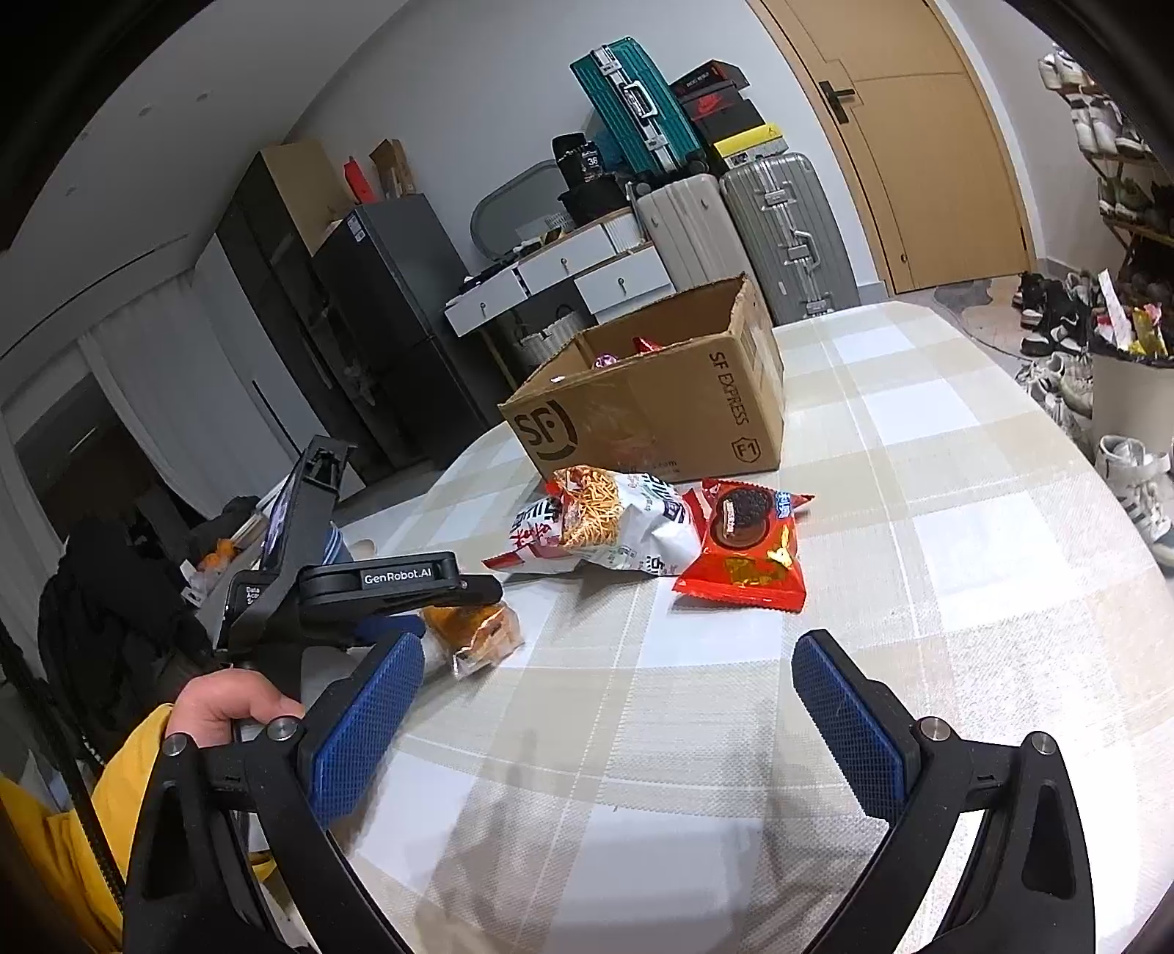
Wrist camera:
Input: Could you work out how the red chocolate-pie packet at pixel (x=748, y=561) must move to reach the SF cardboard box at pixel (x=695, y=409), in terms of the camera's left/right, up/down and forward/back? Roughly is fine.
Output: left by 0 inches; up by 4 inches; forward by 3 inches
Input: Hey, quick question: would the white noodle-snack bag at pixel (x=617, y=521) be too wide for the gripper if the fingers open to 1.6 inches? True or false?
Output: true
